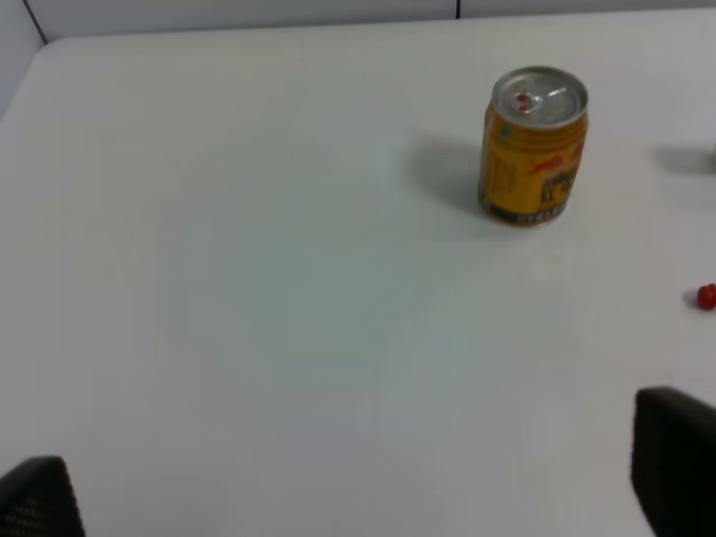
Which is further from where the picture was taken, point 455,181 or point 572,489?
point 455,181

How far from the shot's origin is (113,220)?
0.511 meters

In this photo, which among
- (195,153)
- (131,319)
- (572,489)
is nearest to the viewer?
(572,489)

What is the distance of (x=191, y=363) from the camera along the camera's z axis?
1.399ft

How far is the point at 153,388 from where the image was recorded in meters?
0.416

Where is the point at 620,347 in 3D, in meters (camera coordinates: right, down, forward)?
(0.161, 0.052, 0.419)

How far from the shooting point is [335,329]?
438mm

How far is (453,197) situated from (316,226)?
0.106 metres

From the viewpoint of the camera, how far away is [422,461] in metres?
0.378

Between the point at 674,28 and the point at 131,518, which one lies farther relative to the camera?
the point at 674,28

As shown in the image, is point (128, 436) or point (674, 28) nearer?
point (128, 436)

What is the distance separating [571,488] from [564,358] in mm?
81

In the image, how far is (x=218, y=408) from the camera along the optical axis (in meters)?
0.405

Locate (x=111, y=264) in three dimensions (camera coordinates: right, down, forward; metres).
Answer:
(-0.173, 0.001, 0.483)

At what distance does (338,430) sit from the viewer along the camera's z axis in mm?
392

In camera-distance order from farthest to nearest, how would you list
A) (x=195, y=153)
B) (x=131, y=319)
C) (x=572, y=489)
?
1. (x=195, y=153)
2. (x=131, y=319)
3. (x=572, y=489)

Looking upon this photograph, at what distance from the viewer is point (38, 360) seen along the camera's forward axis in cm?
43.2

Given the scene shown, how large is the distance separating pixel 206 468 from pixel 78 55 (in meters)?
0.459

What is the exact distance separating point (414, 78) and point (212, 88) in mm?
182

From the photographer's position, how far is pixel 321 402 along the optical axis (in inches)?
15.93

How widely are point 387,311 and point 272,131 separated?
0.211 metres

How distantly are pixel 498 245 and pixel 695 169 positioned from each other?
17.0cm

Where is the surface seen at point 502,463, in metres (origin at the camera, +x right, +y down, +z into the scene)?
(0.080, 0.110, 0.375)
